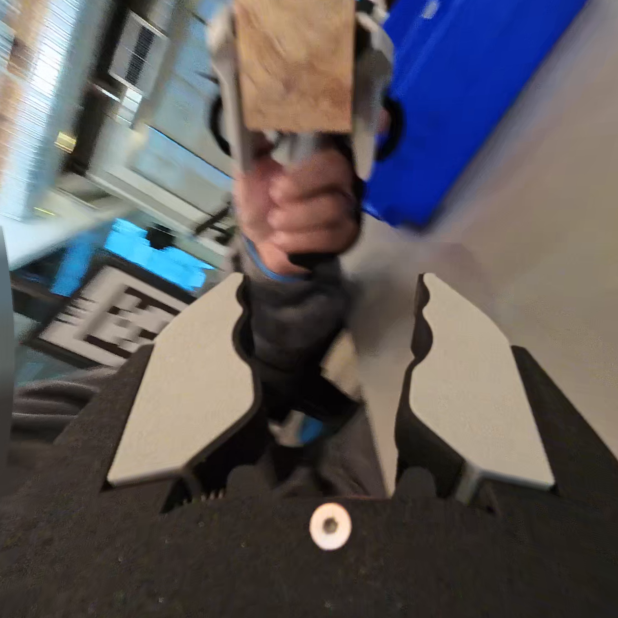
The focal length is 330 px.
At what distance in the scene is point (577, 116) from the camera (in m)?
0.22

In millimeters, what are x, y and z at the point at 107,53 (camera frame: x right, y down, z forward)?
(-2168, -2804, 3686)

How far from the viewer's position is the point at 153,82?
3886mm

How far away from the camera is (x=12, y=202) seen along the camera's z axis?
3.24m

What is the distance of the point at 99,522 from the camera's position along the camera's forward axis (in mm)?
57

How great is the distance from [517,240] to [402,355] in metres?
0.13

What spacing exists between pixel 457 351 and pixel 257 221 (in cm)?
20.9

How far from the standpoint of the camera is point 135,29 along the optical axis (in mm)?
3574

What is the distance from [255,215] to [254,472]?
224mm

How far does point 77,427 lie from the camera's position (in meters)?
0.07

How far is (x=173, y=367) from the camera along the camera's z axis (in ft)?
0.28

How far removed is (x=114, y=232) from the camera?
483.7cm

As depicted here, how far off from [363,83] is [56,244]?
418.4 centimetres

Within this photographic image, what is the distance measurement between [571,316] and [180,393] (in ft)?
0.61

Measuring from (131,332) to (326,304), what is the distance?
525 mm

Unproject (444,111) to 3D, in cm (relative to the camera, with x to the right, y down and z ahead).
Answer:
(13.4, -19.4, 30.5)

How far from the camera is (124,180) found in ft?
16.26

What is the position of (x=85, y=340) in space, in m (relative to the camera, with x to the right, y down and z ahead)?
(-0.431, 0.059, 0.684)
